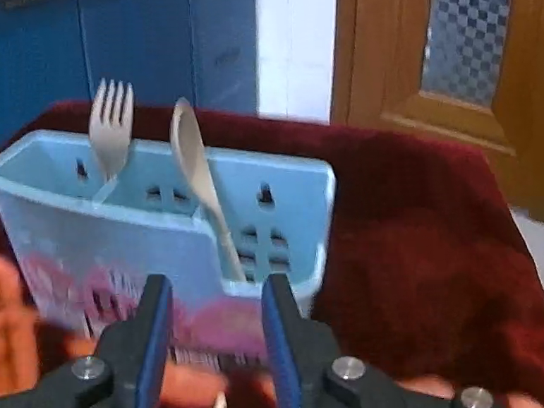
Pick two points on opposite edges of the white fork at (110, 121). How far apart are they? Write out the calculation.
True size ≈ 6.1 cm
Endpoints: (105, 180), (114, 81)
Apparent size = sqrt((114 - 105)^2 + (180 - 81)^2) = 99 px
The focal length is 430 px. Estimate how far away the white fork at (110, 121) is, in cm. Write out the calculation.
Distance from the camera = focal length * true size / apparent size = 430 * 6.1 / 99 = 26.5 cm
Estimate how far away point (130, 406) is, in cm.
7.0
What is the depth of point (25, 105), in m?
0.79
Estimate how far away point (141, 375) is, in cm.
7.6
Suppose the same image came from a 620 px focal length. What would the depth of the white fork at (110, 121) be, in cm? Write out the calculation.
Distance from the camera = focal length * true size / apparent size = 620 * 6.1 / 99 = 38.2 cm
